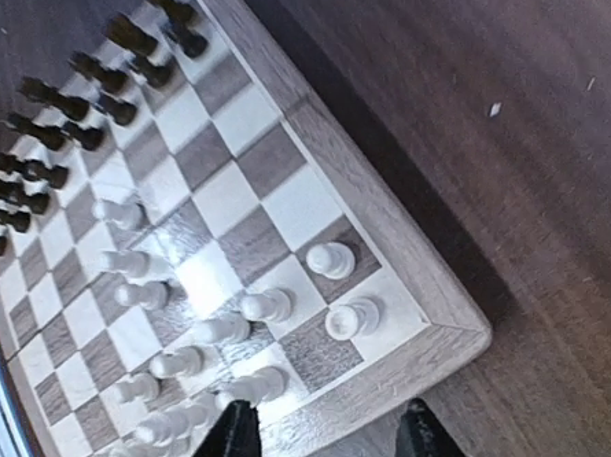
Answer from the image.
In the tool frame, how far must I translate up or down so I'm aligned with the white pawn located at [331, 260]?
down: 26 mm
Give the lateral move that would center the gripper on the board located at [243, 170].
left: 40 mm
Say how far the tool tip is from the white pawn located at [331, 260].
~104 mm
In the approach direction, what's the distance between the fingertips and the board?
~151 mm
